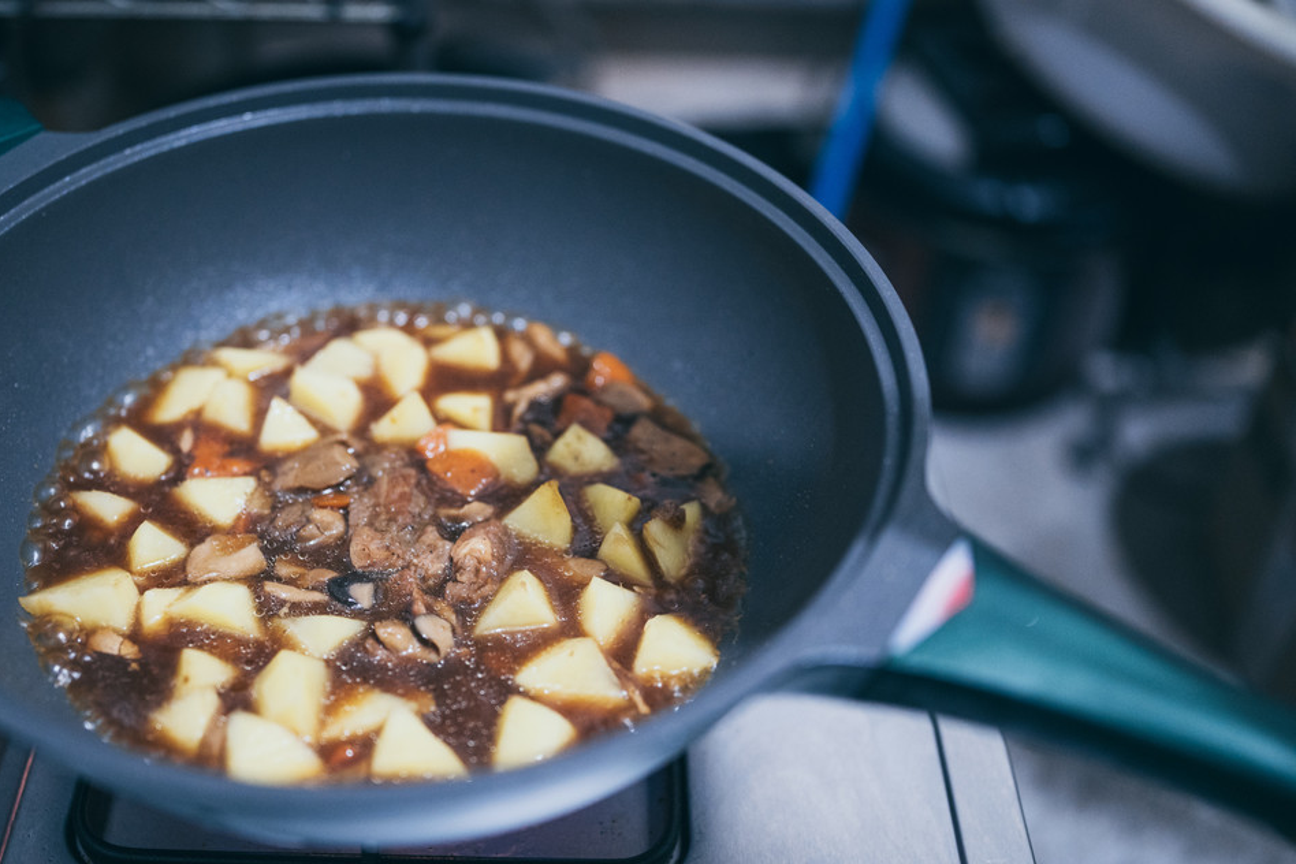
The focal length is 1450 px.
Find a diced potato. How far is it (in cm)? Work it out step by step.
Pixel: (90, 599)
Edge pixels: (19, 600), (136, 598)
Size in pixels = sqrt((136 - 19)**2 + (600 - 598)**2) = 117 px
Physical size ~ 3.4 cm
Depth = focal length * physical size / size in pixels = 1450 * 3.4 / 117 = 42.1 cm
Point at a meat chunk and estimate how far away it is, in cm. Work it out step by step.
Pixel: (388, 520)
Edge pixels: (368, 569), (409, 464)
Size in pixels = sqrt((409 - 368)**2 + (569 - 464)**2) = 113 px
Physical size ~ 3.5 cm
Depth = focal length * physical size / size in pixels = 1450 * 3.5 / 113 = 44.9 cm
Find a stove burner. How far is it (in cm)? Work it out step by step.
Pixel: (514, 857)
Edge pixels: (75, 849), (686, 840)
Size in pixels = sqrt((686 - 75)**2 + (849 - 840)**2) = 611 px
Physical size ~ 17.1 cm
Depth = focal length * physical size / size in pixels = 1450 * 17.1 / 611 = 40.6 cm
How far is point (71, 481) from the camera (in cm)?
46.0
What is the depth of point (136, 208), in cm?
47.4
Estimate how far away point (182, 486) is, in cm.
46.2
